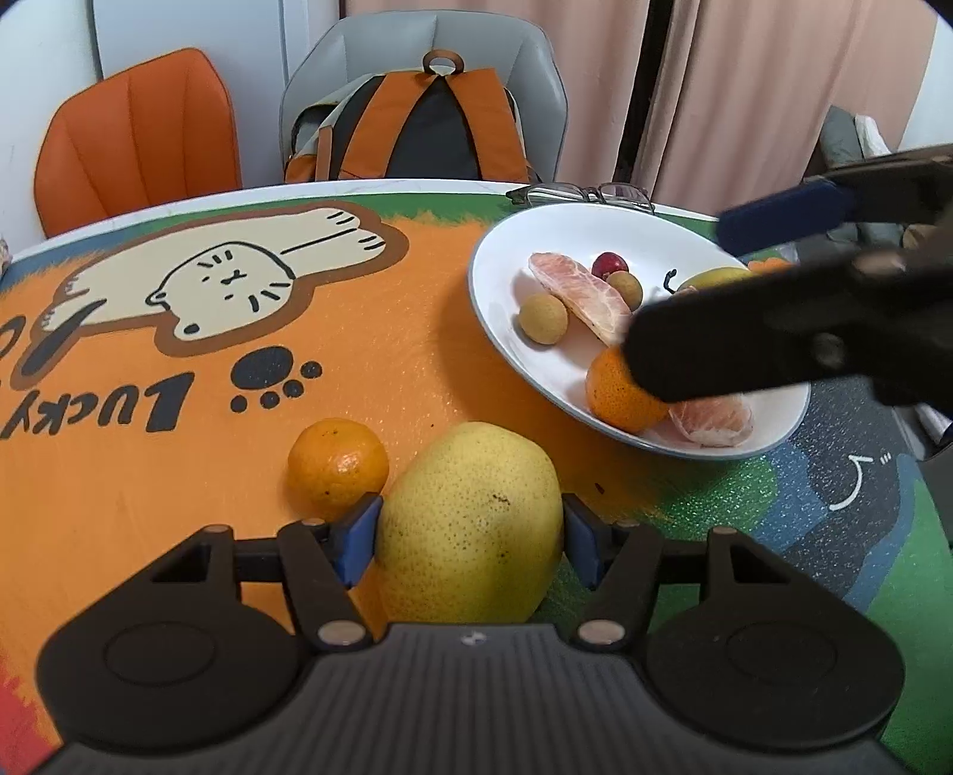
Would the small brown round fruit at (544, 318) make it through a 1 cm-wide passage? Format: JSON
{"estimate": false}
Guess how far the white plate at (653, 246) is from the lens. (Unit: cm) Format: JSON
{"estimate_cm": 28.2}
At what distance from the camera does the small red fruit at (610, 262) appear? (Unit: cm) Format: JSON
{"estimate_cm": 25.7}
